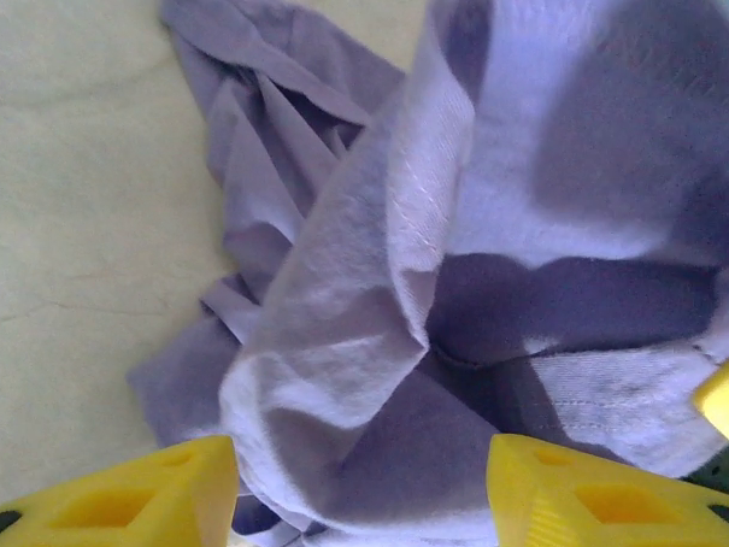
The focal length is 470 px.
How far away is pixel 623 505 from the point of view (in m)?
0.072

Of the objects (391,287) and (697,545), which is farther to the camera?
(391,287)

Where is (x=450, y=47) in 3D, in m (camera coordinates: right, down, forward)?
(0.014, -0.038, 0.079)

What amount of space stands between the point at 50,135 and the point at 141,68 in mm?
73

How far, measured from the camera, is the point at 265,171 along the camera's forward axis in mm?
281

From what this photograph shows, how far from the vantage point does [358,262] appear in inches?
4.21

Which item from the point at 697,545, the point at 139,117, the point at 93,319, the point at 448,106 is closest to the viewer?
the point at 697,545

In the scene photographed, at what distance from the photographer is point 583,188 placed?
102 millimetres

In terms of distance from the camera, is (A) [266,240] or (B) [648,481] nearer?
(B) [648,481]

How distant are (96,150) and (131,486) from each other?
27.3 centimetres

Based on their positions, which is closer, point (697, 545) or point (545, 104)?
point (697, 545)

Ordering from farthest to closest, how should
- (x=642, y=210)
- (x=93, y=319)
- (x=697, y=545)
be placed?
1. (x=93, y=319)
2. (x=642, y=210)
3. (x=697, y=545)

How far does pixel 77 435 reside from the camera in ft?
0.846

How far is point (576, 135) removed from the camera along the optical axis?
0.097 meters

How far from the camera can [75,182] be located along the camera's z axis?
278mm

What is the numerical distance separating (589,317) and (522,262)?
0.021 meters

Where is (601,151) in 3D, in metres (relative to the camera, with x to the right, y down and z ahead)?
(0.049, -0.025, 0.098)

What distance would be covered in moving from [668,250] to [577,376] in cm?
3.6

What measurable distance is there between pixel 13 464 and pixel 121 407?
0.056m

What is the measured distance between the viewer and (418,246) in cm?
9.4

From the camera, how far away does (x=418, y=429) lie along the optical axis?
0.134 m

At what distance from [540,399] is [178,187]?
10.24 inches

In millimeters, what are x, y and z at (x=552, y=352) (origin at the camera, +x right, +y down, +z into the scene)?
(49, 20, 122)
